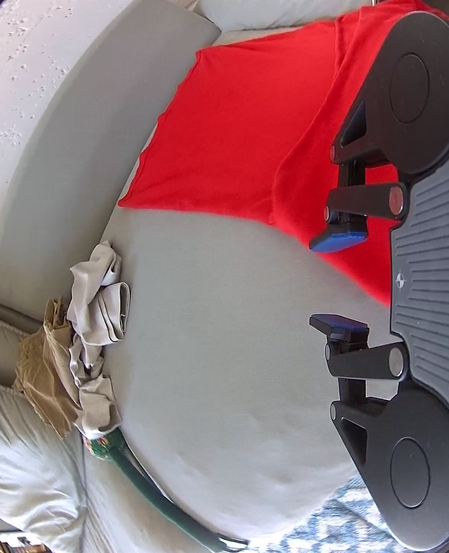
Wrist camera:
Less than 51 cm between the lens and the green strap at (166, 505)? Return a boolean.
true

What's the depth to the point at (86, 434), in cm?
36.5

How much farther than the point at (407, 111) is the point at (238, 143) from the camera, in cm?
29.0

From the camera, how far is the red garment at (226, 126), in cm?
35.9

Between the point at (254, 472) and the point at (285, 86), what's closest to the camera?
point at (254, 472)

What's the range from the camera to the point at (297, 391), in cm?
20.8

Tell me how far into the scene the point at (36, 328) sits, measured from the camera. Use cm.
57.7

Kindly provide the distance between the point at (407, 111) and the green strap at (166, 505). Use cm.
45.2

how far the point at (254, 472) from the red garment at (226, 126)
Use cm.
43.3

